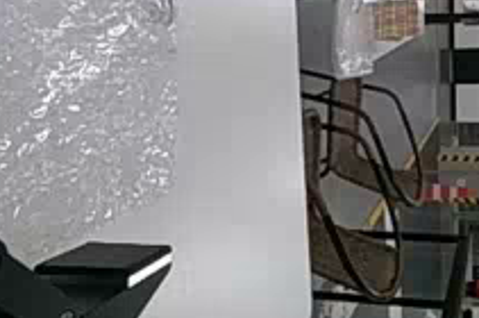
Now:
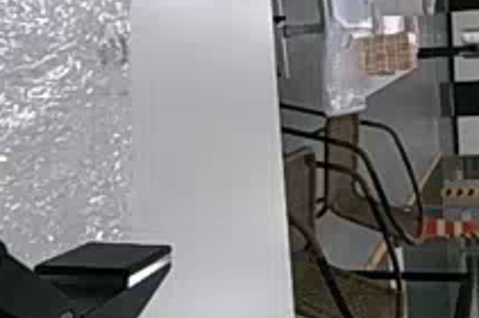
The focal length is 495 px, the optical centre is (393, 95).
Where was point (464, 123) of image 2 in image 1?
[462, 91]
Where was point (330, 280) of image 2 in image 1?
[336, 239]
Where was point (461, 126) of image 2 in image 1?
[459, 93]
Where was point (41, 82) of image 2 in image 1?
[104, 39]
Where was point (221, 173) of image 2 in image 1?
[249, 130]
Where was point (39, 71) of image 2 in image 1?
[102, 28]
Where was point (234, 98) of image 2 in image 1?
[261, 59]
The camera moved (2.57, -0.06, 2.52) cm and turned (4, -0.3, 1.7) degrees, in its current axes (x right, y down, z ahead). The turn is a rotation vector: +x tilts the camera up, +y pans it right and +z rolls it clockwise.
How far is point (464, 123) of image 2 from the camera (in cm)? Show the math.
Match in image 1: (462, 91)
Lens distortion: small
Corrected for the turn = (462, 91) rotated by (-4, 0.3, -1.7) degrees = (465, 124)
Parallax in x = 465 - 464 = 1 px, too small to triangulate
Estimated depth ~ 954.7 cm
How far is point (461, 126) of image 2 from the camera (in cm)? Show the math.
Match in image 1: (459, 93)
Lens distortion: small
Corrected for the turn = (459, 93) rotated by (-4, 0.3, -1.7) degrees = (462, 126)
Parallax in x = 462 - 461 = 1 px, too small to triangulate
Estimated depth ~ 956.4 cm
